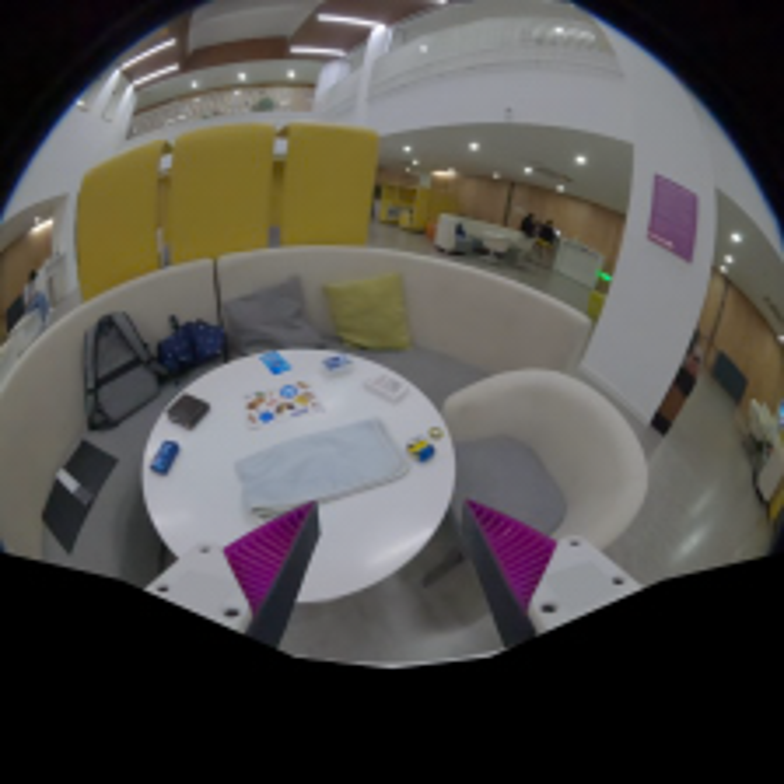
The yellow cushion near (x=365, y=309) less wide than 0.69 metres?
Yep.

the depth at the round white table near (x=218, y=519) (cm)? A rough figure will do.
51 centimetres.

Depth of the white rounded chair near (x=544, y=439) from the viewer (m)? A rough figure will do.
Looks like 1.02 metres.

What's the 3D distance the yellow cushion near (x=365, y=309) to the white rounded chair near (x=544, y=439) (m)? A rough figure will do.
About 1.03 metres, straight-line.

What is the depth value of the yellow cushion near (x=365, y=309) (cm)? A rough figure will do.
Roughly 151 centimetres from the viewpoint.

